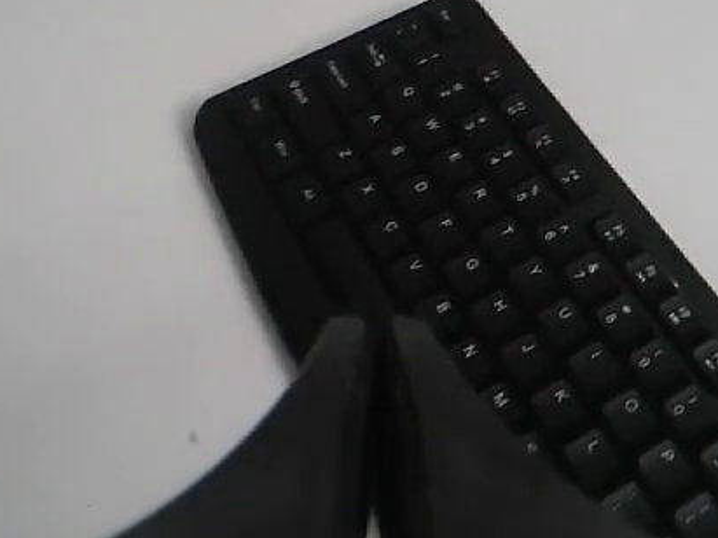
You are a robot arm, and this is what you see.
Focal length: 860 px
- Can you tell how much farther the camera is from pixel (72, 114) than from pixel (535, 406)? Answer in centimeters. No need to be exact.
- 7 cm
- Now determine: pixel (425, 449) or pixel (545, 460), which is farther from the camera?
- Pixel (545, 460)
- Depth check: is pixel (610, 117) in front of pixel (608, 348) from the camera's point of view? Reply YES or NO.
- NO
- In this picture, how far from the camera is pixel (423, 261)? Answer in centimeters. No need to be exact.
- 33 cm
